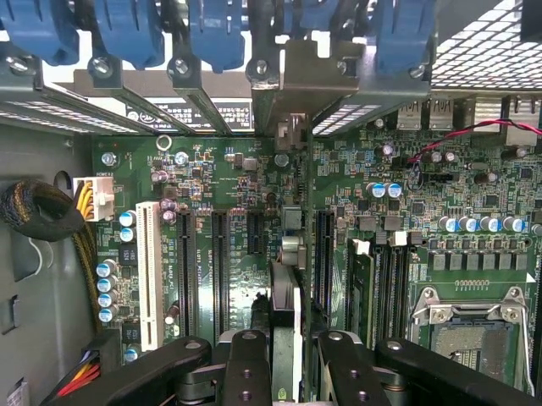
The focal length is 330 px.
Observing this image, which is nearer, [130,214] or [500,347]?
[130,214]

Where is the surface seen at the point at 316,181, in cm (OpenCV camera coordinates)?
(2.7, -1.5, 19.8)

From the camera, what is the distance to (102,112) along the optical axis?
12.5 centimetres

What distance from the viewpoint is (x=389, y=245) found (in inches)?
7.51

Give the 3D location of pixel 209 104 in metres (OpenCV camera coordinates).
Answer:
(-0.020, -0.034, 0.111)

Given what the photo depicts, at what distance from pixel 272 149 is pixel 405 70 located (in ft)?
0.39

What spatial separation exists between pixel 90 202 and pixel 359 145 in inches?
5.95

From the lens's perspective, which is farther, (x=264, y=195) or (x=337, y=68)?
(x=264, y=195)

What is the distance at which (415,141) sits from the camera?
19.6 cm

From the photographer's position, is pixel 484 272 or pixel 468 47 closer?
pixel 468 47

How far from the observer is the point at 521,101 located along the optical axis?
167 mm

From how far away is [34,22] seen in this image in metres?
0.07

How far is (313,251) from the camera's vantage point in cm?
19.8

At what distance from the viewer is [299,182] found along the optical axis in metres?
0.20

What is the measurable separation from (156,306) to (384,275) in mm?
136

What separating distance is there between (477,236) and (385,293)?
0.07m

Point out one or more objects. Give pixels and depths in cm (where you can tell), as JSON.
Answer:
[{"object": "gpu", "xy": [285, 292]}, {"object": "green motherboard", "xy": [238, 204], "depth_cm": 19.7}]

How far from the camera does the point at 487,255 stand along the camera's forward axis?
0.20 meters
